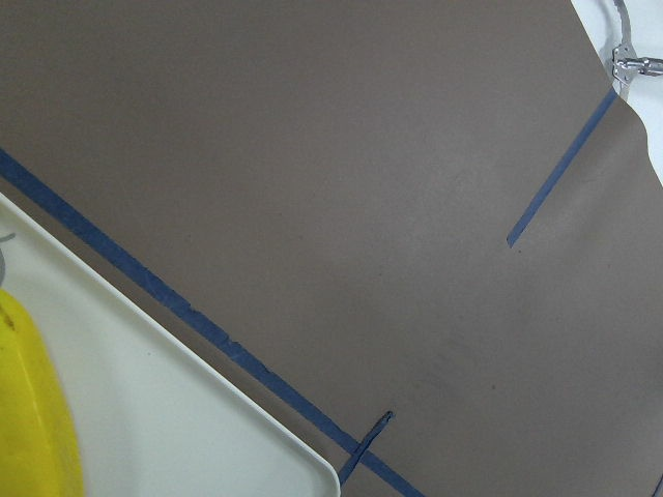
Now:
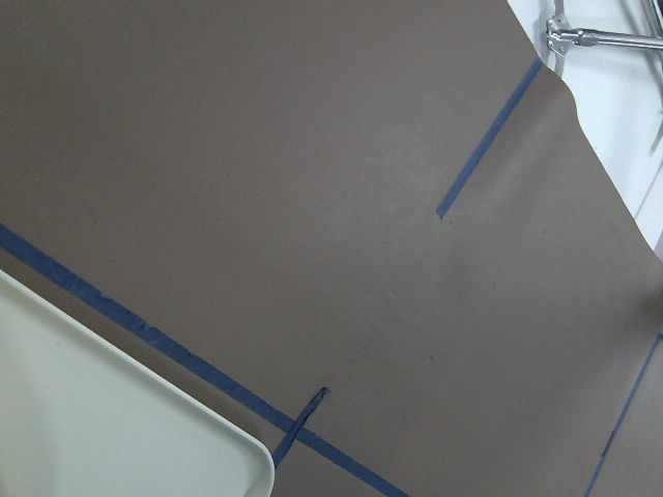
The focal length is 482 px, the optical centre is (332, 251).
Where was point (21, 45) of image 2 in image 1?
[135, 61]
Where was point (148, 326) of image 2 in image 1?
[231, 340]
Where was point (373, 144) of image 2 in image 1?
[451, 169]
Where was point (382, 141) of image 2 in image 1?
[460, 166]
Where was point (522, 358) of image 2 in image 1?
[580, 392]
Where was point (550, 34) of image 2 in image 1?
[616, 62]
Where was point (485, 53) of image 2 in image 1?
[562, 82]
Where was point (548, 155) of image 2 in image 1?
[617, 187]
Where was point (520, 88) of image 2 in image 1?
[594, 118]
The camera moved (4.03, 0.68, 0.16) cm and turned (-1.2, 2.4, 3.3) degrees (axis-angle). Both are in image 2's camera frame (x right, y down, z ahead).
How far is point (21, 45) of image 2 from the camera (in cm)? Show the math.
In image 1: (135, 61)
Lens distortion: small
Without the rotation = (135, 61) rotated by (1.2, -2.4, -3.3) degrees = (98, 58)
Shift in x = 98 - 21 = 77 px
Pixels from centre = 98 - 332 = -234 px
Depth = (focal length * move right - pixels from centre * move ahead) / shift = (482 * 4.03 - (-234) * 0.16) / 77 = (1942.46 - (-37.44)) / 77 = 1979.9 / 77 = 25.7 cm
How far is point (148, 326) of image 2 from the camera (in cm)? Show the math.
In image 1: (231, 340)
Lens distortion: small
Without the rotation = (231, 340) rotated by (1.2, -2.4, -3.3) degrees = (215, 337)
Shift in x = 215 - 148 = 67 px
Pixels from centre = 215 - 332 = -117 px
Depth = (focal length * move right - pixels from centre * move ahead) / shift = (482 * 4.03 - (-117) * 0.16) / 67 = (1942.46 - (-18.72)) / 67 = 1961.18 / 67 = 29.3 cm
